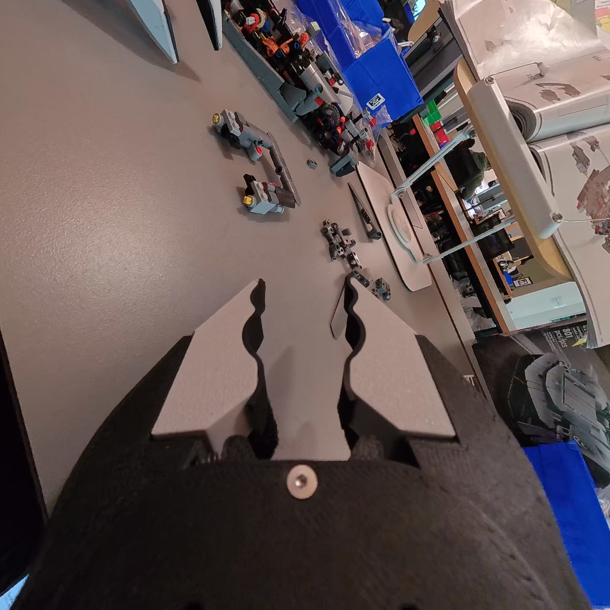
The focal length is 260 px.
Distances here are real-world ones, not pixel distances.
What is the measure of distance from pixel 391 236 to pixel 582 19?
378mm

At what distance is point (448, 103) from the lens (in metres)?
3.333

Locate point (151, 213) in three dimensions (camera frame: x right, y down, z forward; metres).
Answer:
(-0.078, -0.047, 0.131)

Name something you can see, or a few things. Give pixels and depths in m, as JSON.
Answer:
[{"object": "C-shaped assembly", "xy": [245, 136], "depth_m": 0.191}]

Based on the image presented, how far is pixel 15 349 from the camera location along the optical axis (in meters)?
0.082

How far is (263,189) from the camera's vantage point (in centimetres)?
18.3

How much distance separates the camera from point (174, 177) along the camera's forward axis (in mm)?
148

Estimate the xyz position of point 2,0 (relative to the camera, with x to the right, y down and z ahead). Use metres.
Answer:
(-0.133, -0.134, 0.113)

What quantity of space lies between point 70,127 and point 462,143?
405.4cm

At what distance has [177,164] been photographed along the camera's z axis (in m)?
0.152

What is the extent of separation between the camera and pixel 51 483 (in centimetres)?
7.8

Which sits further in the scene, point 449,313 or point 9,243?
point 449,313

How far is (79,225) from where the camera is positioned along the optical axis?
10.6 cm

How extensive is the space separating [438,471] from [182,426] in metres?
0.059

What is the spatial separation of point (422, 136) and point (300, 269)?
1.858 m

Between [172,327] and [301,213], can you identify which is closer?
[172,327]

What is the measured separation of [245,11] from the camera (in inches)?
9.90
